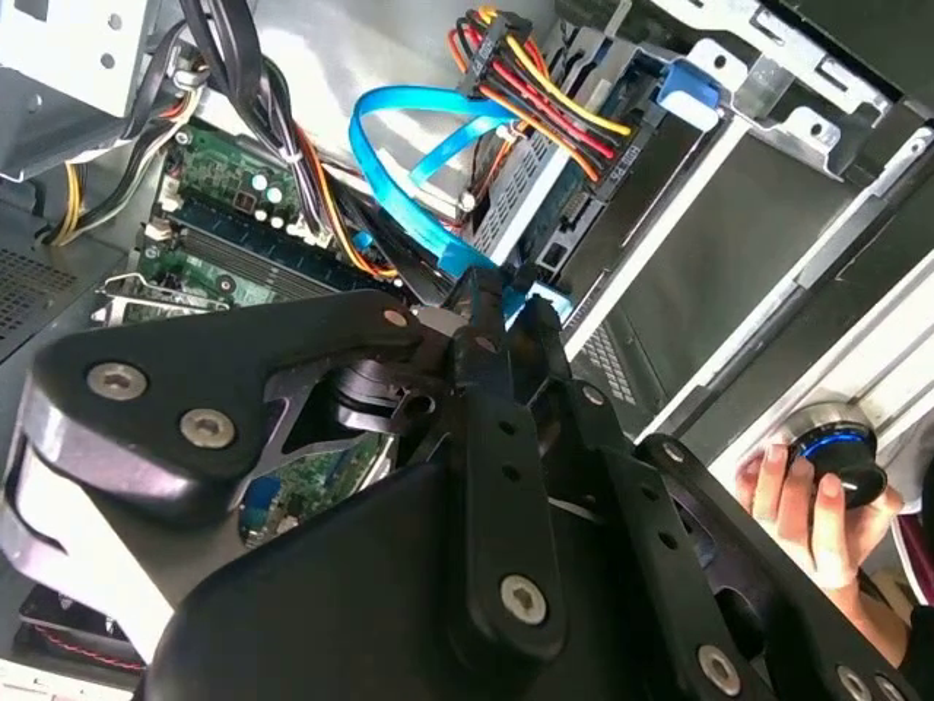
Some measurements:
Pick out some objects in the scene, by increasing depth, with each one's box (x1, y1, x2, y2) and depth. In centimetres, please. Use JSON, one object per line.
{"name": "black power connector", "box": [457, 10, 533, 98], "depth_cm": 15.4}
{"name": "green motherboard", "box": [175, 124, 304, 235], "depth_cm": 30.6}

